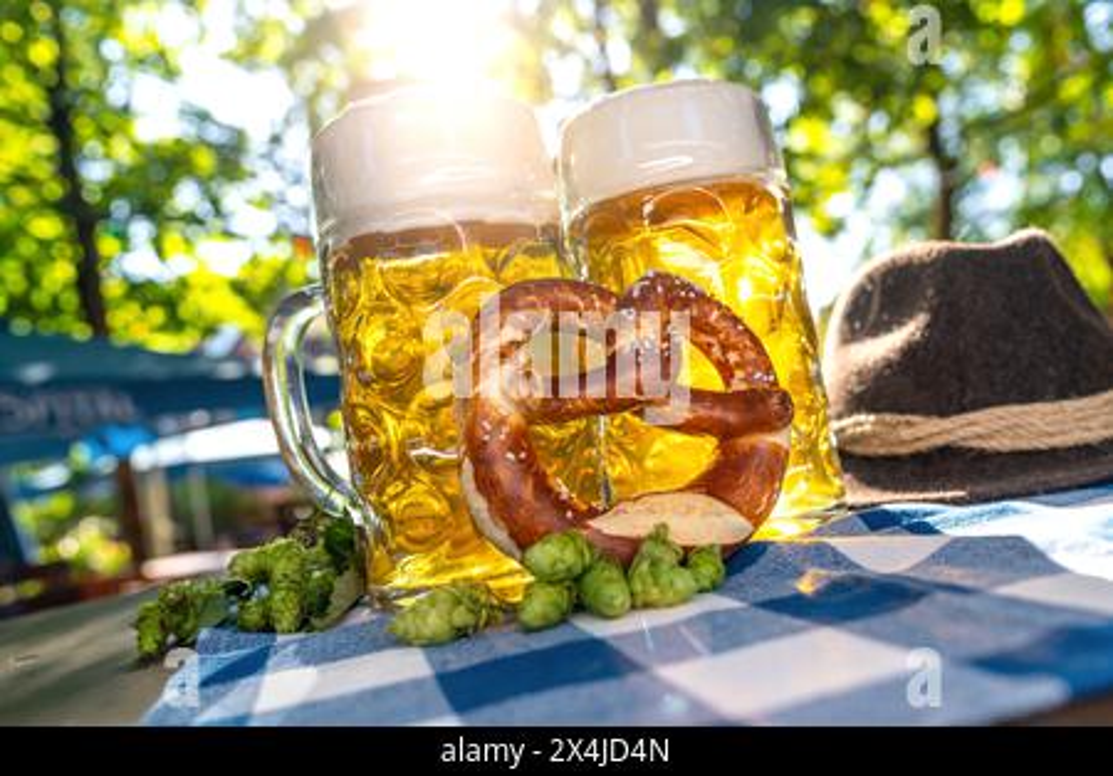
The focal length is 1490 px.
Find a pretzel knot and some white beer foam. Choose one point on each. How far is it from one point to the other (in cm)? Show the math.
Pretzel knot: pixel (612, 391), depth ~ 53.5 cm
White beer foam: pixel (429, 164), depth ~ 56.4 cm
Difference across the image ~ 11.0 cm
Depth difference = 56.4 - 53.5 = 2.9 cm
Distance = sqrt(difference across the image**2 + depth difference**2) = sqrt(11.0**2 + 2.9**2) = 11.4 cm
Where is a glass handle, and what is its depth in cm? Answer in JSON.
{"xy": [298, 406], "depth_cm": 62.4}
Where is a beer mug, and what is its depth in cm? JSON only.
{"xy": [399, 315], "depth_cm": 57.6}
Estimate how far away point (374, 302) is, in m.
0.58
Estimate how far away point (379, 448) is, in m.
0.59
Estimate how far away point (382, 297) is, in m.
0.58
